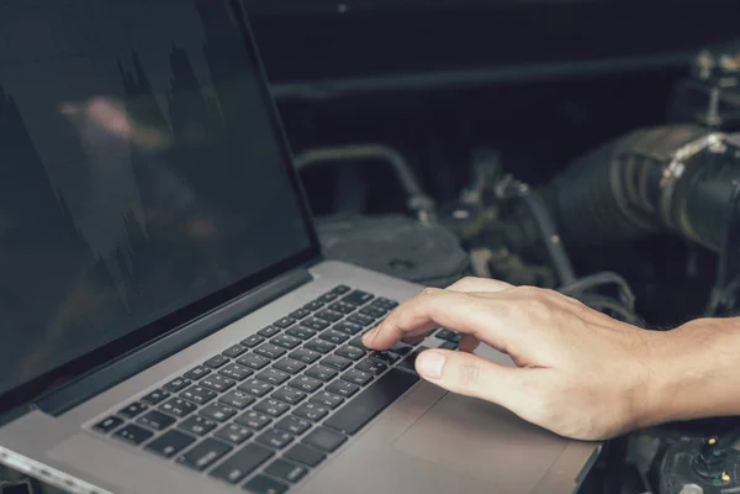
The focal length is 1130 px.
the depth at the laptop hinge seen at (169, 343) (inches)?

30.8

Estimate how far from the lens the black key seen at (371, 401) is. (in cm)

74.1

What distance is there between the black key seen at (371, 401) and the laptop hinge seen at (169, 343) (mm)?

150

